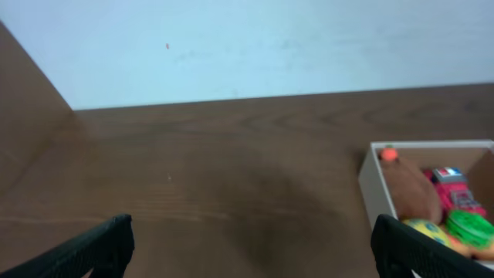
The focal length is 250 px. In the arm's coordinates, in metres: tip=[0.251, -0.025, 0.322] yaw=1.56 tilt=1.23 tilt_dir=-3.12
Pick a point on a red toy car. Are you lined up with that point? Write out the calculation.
Red toy car: at (446, 177)
Where the gripper would land if it went straight down: below the picture
Gap right in the picture ~ 0.287 m
Gap up in the picture ~ 0.184 m
Picture right, in the arm's axes = (cos(yaw), sin(yaw)) = (cos(1.56), sin(1.56)) = (0.011, 1.000)
Picture up, in the arm's axes = (-sin(yaw), cos(yaw)) = (-1.000, 0.011)
Move = gap right * picture right + gap up * picture up = 0.287 * (0.011, 1.000) + 0.184 * (-1.000, 0.011) = (-0.181, 0.289) m
Goal = tip + move = (0.251, -0.025) + (-0.181, 0.289) = (0.070, 0.264) m
Length of the move = sqrt((-0.181)**2 + 0.289**2) = 0.341 m
Lined up (within 0.02 m)? 0.341 >= 0.02, so no
